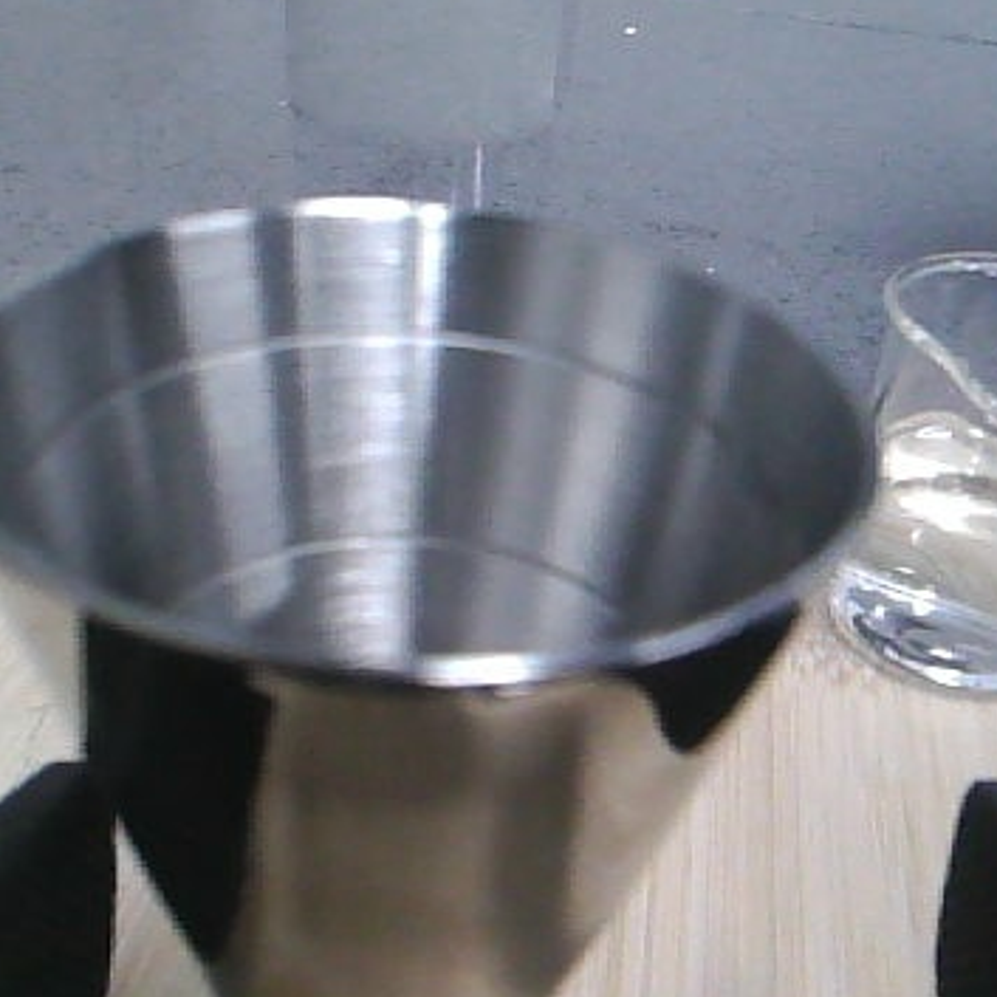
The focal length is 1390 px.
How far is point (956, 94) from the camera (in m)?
0.62
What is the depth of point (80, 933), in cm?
10.4
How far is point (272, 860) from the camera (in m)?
0.07
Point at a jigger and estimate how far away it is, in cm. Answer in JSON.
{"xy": [405, 526], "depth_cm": 9.9}
